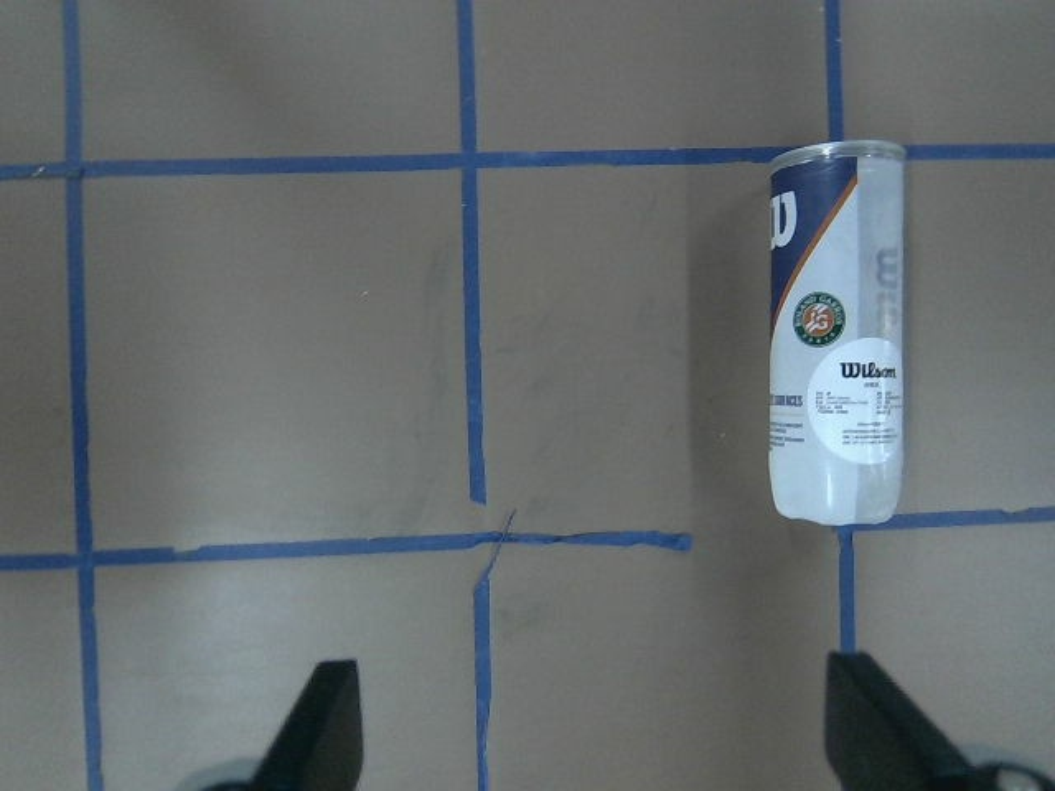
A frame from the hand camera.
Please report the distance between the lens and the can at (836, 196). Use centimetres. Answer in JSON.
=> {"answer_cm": 42}
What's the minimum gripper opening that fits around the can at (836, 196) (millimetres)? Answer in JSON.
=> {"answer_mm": 71}
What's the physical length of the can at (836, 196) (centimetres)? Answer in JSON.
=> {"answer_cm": 21}
